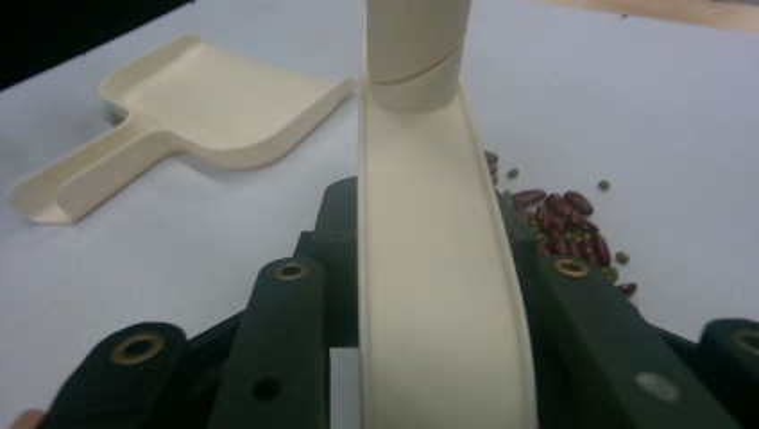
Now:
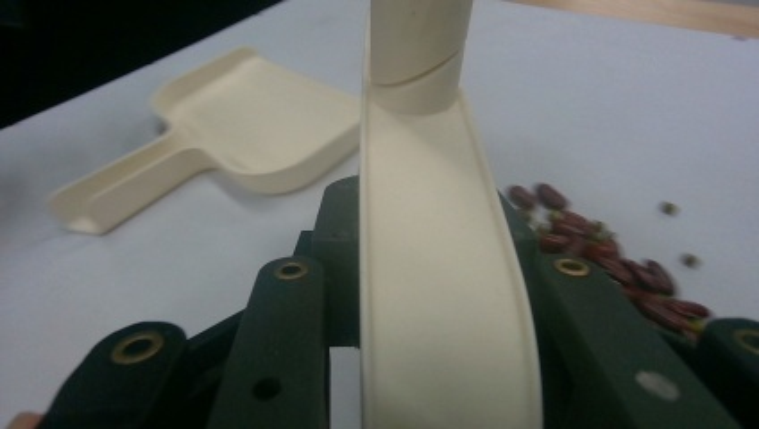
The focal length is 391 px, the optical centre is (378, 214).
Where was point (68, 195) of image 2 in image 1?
[32, 186]
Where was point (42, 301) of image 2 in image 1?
[21, 290]
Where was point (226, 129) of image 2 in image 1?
[185, 114]
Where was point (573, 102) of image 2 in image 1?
[504, 72]
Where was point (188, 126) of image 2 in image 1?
[144, 113]
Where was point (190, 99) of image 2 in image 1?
[140, 87]
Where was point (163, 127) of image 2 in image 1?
[117, 115]
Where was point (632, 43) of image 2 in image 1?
[548, 21]
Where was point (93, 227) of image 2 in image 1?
[64, 217]
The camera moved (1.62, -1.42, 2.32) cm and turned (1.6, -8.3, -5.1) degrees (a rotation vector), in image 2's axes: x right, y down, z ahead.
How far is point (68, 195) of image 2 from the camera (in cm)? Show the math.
Match in image 1: (32, 186)
Lens distortion: small
With the camera's turn undone = (32, 186) rotated by (-1.6, 8.3, 5.1) degrees = (126, 174)
Disparity in x = 126 − 68 = 58 px
Pixels from centre = 126 − 378 = -252 px
Depth = (focal length × move right − pixels from centre × move ahead) / disparity = (391 × 1.62 − (-252) × 2.32) / 58 = (633.42 − (-584.64)) / 58 = 1218.06 / 58 = 21.0 cm
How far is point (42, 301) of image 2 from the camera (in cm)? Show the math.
Match in image 1: (21, 290)
Lens distortion: small
With the camera's turn undone = (21, 290) rotated by (-1.6, 8.3, 5.1) degrees = (107, 266)
Disparity in x = 107 − 42 = 65 px
Pixels from centre = 107 − 378 = -271 px
Depth = (focal length × move right − pixels from centre × move ahead) / disparity = (391 × 1.62 − (-271) × 2.32) / 65 = (633.42 − (-628.72)) / 65 = 1262.14 / 65 = 19.4 cm
